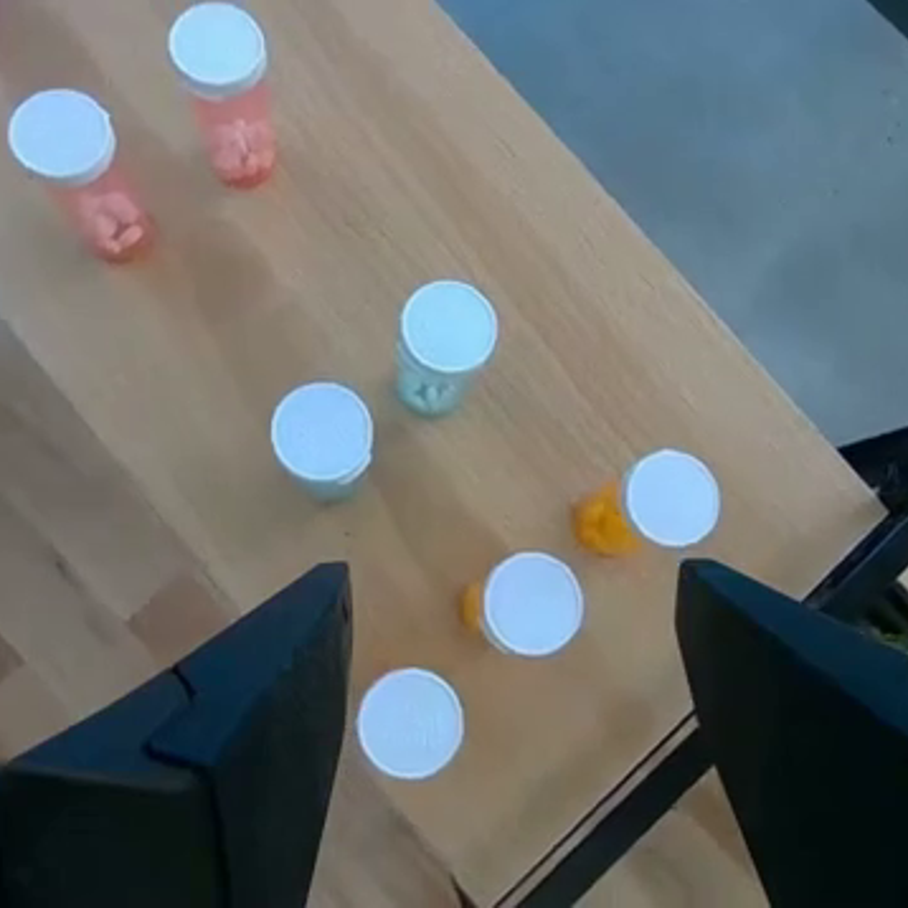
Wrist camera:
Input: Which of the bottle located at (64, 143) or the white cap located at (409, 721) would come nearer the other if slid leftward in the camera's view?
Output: the white cap
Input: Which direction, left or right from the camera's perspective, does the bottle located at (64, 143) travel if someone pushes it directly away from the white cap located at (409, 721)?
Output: left
